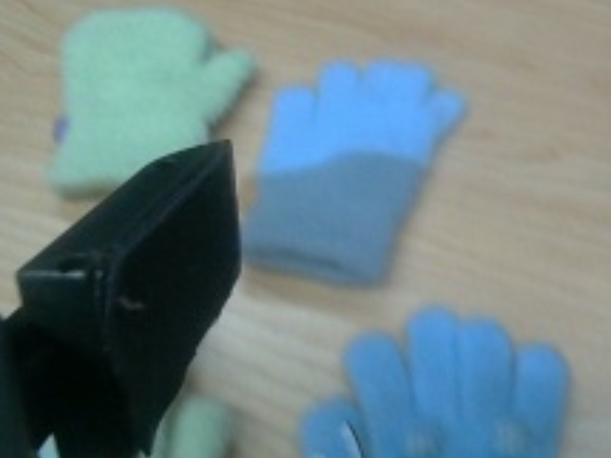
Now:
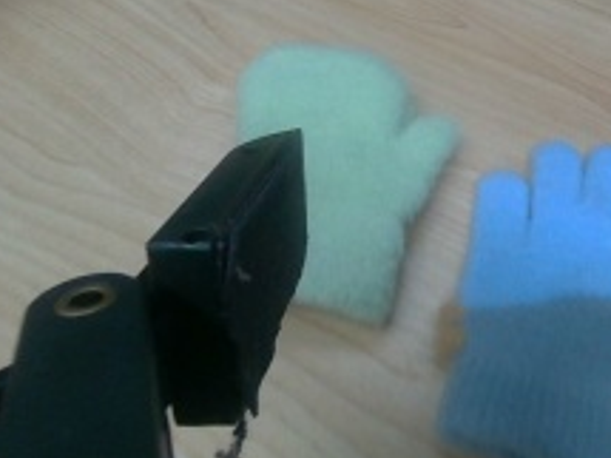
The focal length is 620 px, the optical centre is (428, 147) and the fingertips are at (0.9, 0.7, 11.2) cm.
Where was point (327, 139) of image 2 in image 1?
[139, 69]
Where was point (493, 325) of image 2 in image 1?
[281, 181]
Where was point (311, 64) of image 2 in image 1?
[124, 19]
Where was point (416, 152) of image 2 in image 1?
[219, 75]
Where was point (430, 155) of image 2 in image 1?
[232, 76]
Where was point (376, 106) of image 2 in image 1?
[183, 44]
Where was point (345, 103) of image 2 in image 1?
[155, 44]
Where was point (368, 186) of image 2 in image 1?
[176, 100]
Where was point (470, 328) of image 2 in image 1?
[262, 186]
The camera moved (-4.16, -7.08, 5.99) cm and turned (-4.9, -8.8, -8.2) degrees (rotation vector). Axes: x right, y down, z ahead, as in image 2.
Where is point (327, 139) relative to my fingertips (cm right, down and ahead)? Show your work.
In image 1: (139, 69)
Lens distortion: small
Corrected for the turn = (139, 69) rotated by (4.9, 8.8, 8.2) degrees = (261, -12)
Disparity in y = -12 − 139 = -151 px
Pixels from centre = -12 − 147 = -159 px
Depth = (focal length × move down − pixels from centre × move ahead) ÷ disparity = (620 × (-7.08) − (-159) × 5.99) ÷ (-151) = (-4389.6 − (-952.41)) ÷ (-151) = -3437.19 ÷ (-151) = 22.8 cm
Right of the camera = (x − centre x) × depth ÷ focal length = (327 − 428) × 22.8 ÷ 620 = -3.7 cm
Down from the camera = (y − centre y) × depth ÷ focal length = (139 − 147) × 22.8 ÷ 620 = -0.3 cm
From the fingertips = (right, down, depth) − fingertips = (-3.7, -0.3, 22.8) − (0.9, 0.7, 11.2) = (-4.6, -1.0, 11.6) cm
Would closing now pinch that exact spot? no
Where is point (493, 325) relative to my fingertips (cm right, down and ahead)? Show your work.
In image 1: (281, 181)
Lens distortion: small
Corrected for the turn = (281, 181) rotated by (4.9, 8.8, 8.2) degrees = (379, 114)
Disparity in y = 114 − 325 = -211 px
Pixels from centre = 114 − 147 = -33 px
Depth = (focal length × move down − pixels from centre × move ahead) ÷ disparity = (620 × (-7.08) − (-33) × 5.99) ÷ (-211) = (-4389.6 − (-197.67)) ÷ (-211) = -4191.93 ÷ (-211) = 19.9 cm
Right of the camera = (x − centre x) × depth ÷ focal length = (493 − 428) × 19.9 ÷ 620 = 2.1 cm
Down from the camera = (y − centre y) × depth ÷ focal length = (325 − 147) × 19.9 ÷ 620 = 5.7 cm
From the fingertips = (right, down, depth) − fingertips = (2.1, 5.7, 19.9) − (0.9, 0.7, 11.2) = (1.2, 5.0, 8.7) cm
Would closing now pinch that exact spot? no
